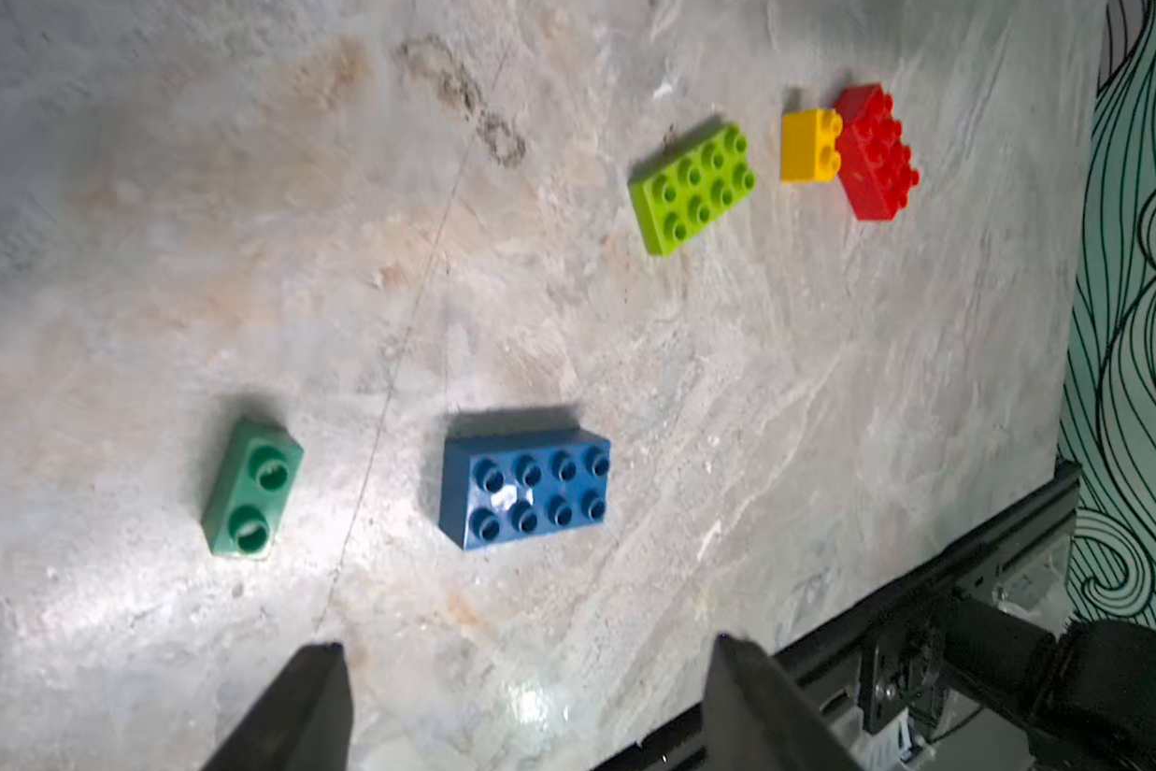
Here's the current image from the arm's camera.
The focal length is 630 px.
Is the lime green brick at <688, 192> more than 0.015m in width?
yes
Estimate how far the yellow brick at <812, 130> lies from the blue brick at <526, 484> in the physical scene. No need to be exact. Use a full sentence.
The segment joining the blue brick at <526, 484> and the yellow brick at <812, 130> has a length of 0.21m.
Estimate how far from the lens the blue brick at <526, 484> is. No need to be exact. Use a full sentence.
The range from the camera to the blue brick at <526, 484> is 0.22m.
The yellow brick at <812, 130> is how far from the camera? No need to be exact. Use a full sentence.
The z-distance from the camera to the yellow brick at <812, 130> is 0.30m.
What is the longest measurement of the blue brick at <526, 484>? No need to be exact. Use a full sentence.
The physical length of the blue brick at <526, 484> comes to roughly 0.06m.
